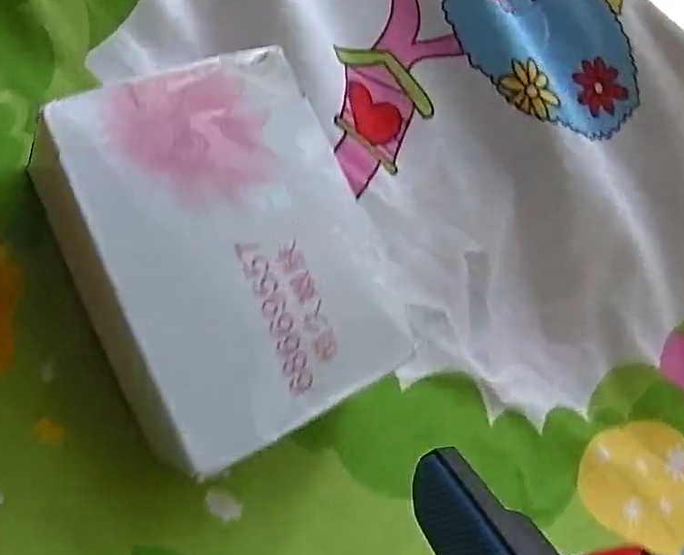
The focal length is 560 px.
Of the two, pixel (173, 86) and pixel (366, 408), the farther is pixel (366, 408).
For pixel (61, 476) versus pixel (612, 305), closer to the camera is pixel (61, 476).
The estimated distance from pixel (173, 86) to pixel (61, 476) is 9.9 cm.
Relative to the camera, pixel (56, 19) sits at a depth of 12.5 cm.
